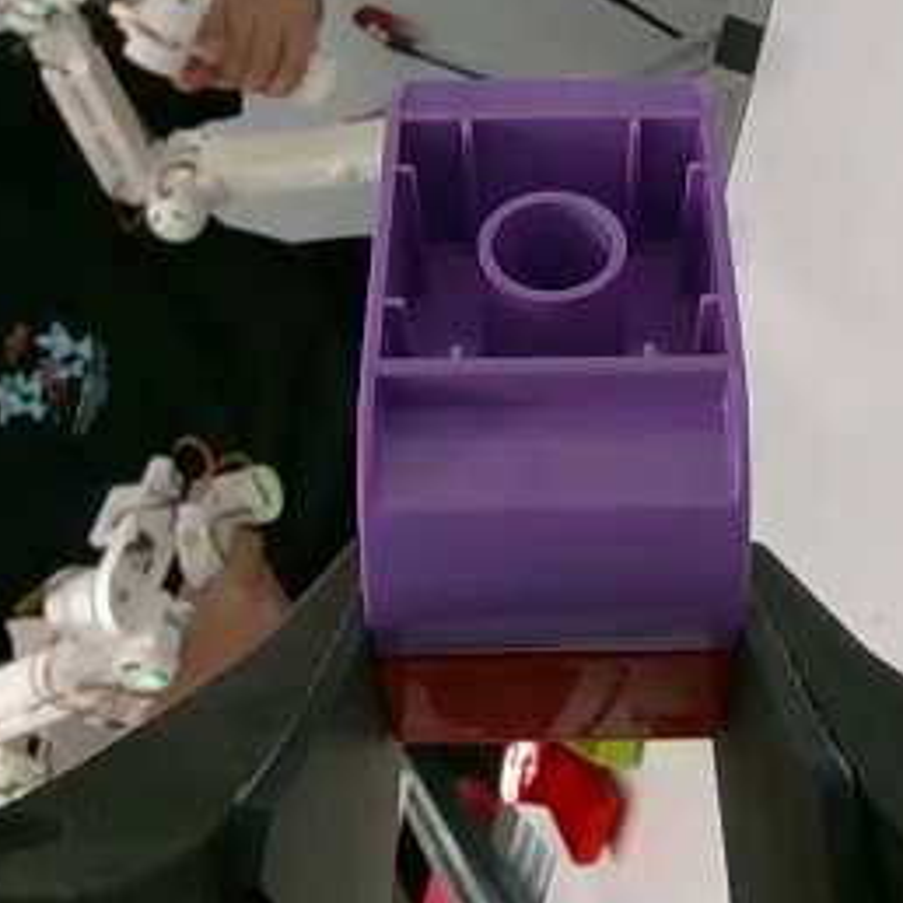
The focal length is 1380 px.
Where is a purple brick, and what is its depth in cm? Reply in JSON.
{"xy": [554, 376], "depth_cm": 11.3}
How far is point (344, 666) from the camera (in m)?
0.105
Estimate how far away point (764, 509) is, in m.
0.630
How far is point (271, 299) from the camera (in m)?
1.100
